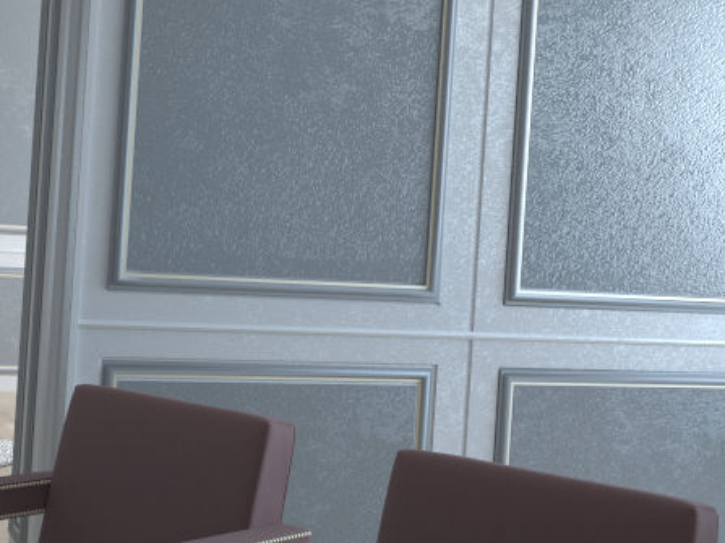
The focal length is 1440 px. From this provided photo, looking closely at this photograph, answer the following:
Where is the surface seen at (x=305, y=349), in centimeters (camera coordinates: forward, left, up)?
(340, 13, -18)

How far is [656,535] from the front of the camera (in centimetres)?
175

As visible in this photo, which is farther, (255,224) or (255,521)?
(255,224)

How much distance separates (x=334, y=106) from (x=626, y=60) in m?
0.81

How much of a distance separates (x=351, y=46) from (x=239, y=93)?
302 mm

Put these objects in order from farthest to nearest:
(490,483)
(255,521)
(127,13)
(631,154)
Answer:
(631,154)
(127,13)
(255,521)
(490,483)

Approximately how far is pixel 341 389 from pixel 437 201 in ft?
1.67

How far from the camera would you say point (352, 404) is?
11.3 feet

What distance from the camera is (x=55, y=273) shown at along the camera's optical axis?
125 inches

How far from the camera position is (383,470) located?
11.5 ft

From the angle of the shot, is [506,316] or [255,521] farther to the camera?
[506,316]

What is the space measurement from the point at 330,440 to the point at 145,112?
2.93ft

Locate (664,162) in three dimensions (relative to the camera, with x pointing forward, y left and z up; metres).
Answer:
(3.75, -0.78, 0.28)

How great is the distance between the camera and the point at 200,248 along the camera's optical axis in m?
3.29

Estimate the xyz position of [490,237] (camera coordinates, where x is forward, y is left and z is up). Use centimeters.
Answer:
(357, -32, 9)

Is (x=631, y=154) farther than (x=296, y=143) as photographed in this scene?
Yes

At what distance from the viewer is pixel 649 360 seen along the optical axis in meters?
3.77

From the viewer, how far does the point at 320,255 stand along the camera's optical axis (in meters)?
3.40

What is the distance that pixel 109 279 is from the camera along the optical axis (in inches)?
126

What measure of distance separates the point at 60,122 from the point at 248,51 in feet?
1.53

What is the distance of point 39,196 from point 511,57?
120 centimetres

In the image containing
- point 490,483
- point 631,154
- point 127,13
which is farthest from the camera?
point 631,154

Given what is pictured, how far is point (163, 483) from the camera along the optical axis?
7.44ft
